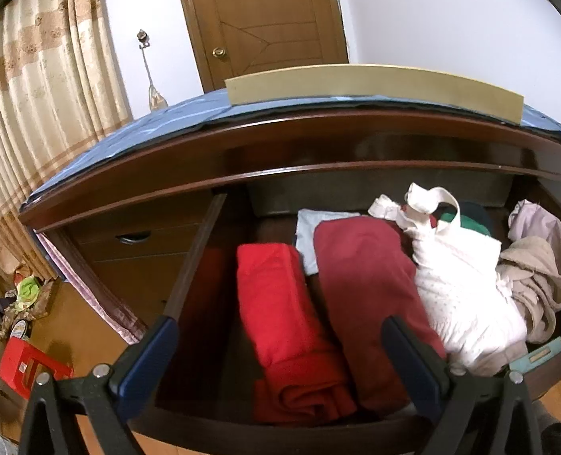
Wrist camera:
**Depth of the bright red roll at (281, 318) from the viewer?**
About 5.9 in.

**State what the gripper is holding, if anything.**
Nothing

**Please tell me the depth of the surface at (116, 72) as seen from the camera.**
About 35.2 in.

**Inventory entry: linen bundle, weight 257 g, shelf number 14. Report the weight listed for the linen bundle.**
The linen bundle's listed weight is 257 g.

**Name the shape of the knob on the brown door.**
Round

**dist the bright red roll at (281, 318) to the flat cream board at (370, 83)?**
About 8.0 in.

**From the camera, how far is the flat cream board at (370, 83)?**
About 6.9 in.

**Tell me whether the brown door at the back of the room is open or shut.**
The brown door is shut.

